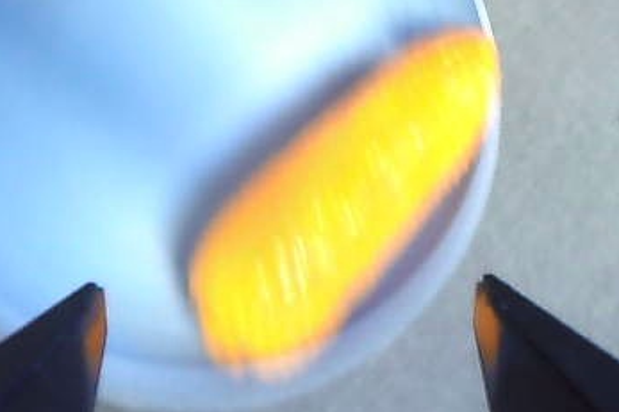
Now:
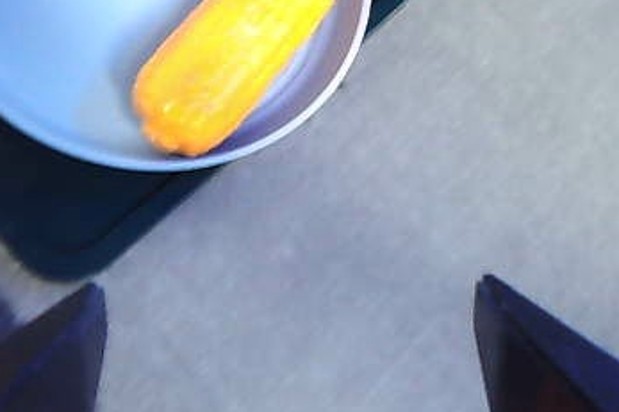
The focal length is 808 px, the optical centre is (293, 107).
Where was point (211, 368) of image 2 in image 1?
[136, 404]
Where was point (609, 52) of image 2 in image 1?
[585, 30]
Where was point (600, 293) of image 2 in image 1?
[573, 301]
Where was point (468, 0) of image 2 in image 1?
out of view
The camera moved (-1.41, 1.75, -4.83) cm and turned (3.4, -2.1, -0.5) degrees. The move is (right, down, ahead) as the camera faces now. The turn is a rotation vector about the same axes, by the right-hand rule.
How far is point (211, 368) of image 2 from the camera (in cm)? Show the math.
In image 1: (136, 404)
Lens distortion: small
With the camera's turn undone = (136, 404) rotated by (-3.4, 2.1, 0.5) degrees = (160, 456)
Disparity in y = 456 − 368 = 88 px
Pixels from centre = 456 − 107 = 349 px
Depth = (focal length × move down − pixels from centre × move ahead) / disparity = (808 × 1.75 − 349 × (-4.83)) / 88 = (1414 − (-1685.67)) / 88 = 3099.67 / 88 = 35.2 cm
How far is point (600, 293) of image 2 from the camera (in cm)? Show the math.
In image 1: (573, 301)
Lens distortion: small
With the camera's turn undone = (573, 301) rotated by (-3.4, 2.1, 0.5) degrees = (610, 358)
Disparity in y = 358 − 293 = 65 px
Pixels from centre = 358 − 107 = 251 px
Depth = (focal length × move down − pixels from centre × move ahead) / disparity = (808 × 1.75 − 251 × (-4.83)) / 65 = (1414 − (-1212.33)) / 65 = 2626.33 / 65 = 40.4 cm
